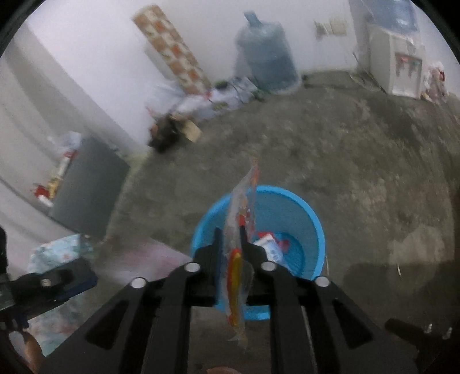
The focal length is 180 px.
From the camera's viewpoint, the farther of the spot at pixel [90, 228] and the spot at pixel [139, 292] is the spot at pixel [90, 228].
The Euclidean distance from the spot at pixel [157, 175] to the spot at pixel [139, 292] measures ninety-three centimetres.
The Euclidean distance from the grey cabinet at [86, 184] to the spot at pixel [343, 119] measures one hundred thirty-six centimetres.
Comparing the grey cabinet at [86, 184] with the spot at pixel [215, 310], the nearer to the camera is the spot at pixel [215, 310].
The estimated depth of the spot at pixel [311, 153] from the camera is fifty-eight centimetres.
